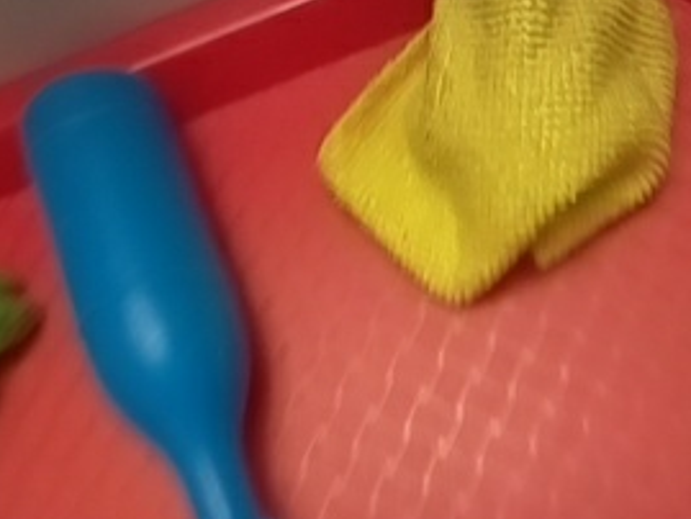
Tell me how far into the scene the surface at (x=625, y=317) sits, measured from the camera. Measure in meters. 0.172 metres
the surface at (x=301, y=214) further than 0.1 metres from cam yes
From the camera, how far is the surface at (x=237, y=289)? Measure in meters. 0.187 metres
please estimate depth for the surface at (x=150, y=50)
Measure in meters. 0.191 metres
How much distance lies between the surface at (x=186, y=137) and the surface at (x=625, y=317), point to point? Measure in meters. 0.106 metres
